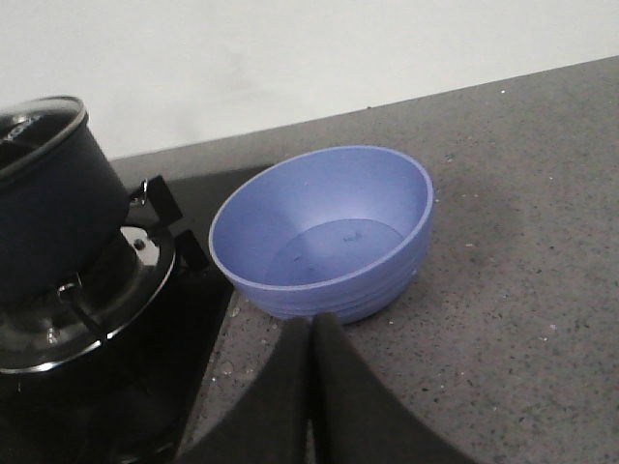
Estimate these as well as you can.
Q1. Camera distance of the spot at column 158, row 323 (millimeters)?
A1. Approximately 360 millimeters.

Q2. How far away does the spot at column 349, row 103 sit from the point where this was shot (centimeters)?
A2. 58.9 centimeters, roughly.

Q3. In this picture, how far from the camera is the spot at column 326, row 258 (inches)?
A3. Roughly 14.1 inches from the viewpoint.

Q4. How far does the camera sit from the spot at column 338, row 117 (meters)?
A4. Maybe 0.569 meters.

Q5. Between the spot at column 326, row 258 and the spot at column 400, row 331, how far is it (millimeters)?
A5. Around 84 millimeters.

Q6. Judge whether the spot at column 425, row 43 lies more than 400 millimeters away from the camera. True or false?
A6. true

